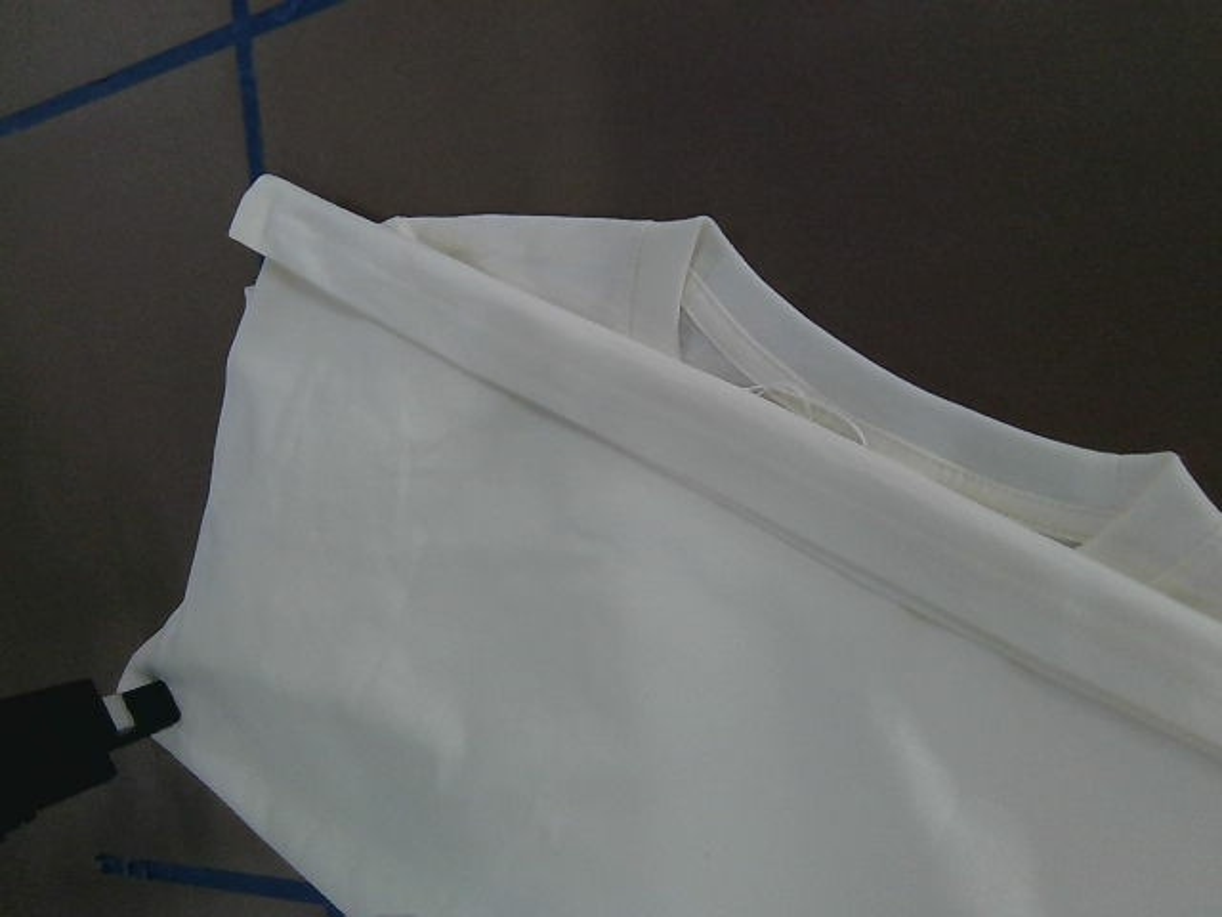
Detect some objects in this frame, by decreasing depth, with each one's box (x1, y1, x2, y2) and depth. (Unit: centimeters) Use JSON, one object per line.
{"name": "blue tape", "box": [95, 854, 338, 913], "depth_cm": 44.2}
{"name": "blue tape", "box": [231, 0, 263, 181], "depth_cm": 39.0}

